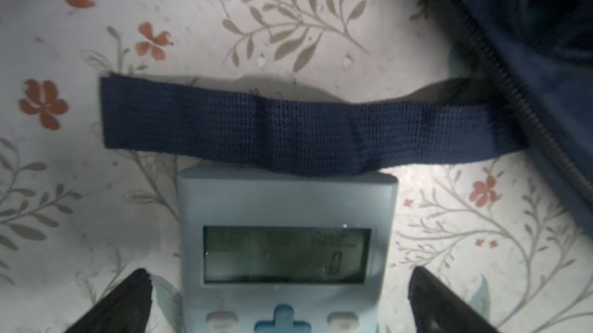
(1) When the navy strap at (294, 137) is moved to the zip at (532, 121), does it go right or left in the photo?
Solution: right
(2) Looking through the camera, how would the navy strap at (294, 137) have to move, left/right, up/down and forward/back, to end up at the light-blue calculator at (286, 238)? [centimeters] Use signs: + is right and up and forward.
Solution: [-0.2, -3.5, 0.9]
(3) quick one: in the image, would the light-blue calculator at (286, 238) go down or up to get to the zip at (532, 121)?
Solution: up
